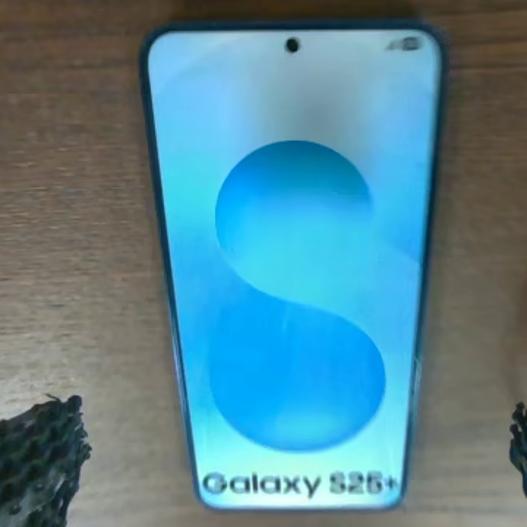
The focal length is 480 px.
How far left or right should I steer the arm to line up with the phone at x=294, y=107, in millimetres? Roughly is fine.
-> 3 mm to the left
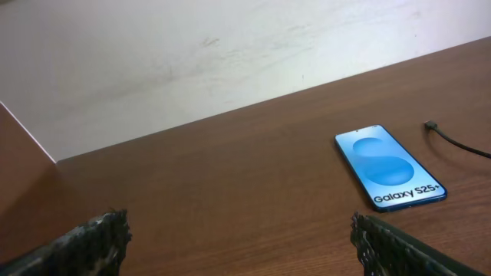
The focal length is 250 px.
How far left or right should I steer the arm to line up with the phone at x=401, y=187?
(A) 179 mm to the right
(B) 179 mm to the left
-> A
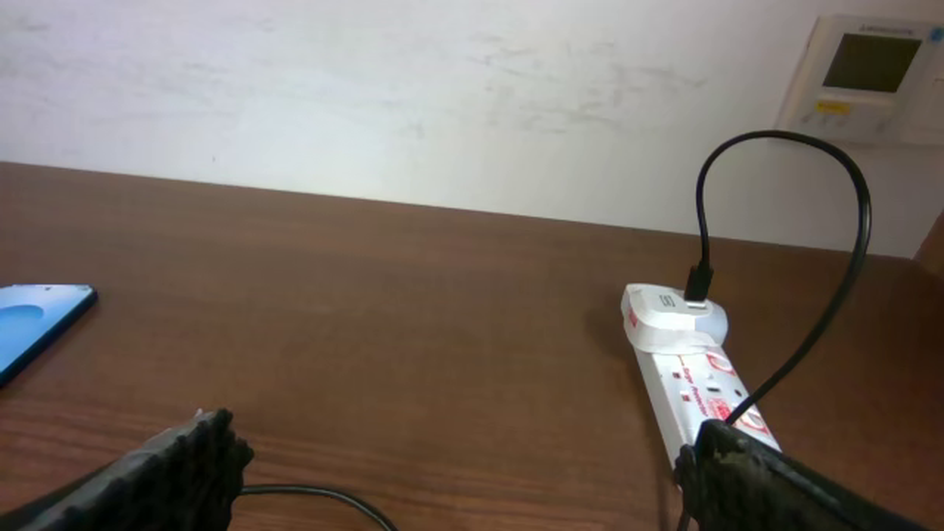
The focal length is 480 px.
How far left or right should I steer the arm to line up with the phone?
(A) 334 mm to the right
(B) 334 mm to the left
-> B
